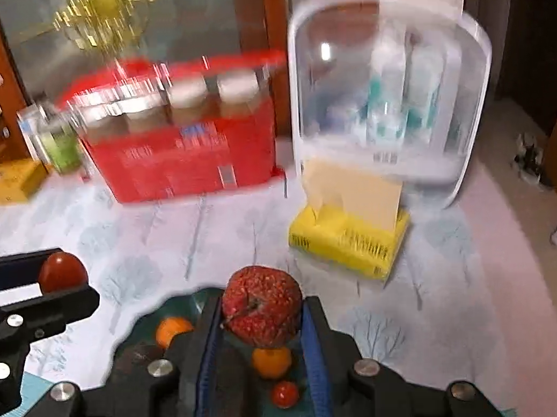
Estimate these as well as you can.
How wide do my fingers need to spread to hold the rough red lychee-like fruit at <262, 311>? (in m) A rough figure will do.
0.03 meters
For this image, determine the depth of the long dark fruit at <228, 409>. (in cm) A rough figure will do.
26 centimeters
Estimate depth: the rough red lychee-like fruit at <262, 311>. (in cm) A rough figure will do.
10 centimeters
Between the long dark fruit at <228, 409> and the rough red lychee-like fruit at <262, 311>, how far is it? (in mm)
219 millimeters
